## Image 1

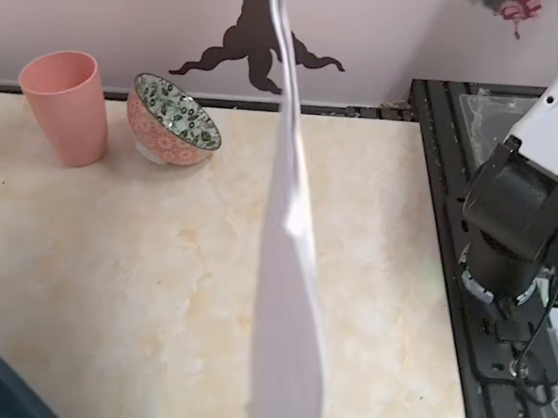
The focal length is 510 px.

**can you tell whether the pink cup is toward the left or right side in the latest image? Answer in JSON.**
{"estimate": "left"}

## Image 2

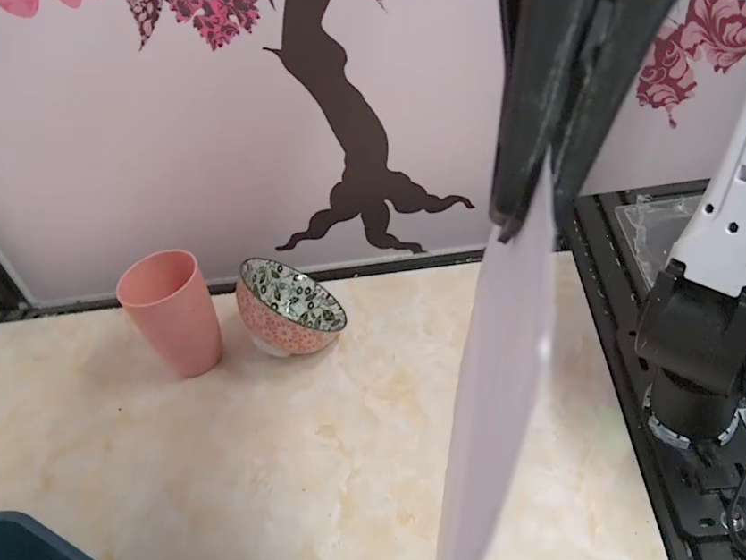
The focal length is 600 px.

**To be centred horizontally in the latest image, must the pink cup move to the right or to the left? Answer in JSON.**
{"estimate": "right"}

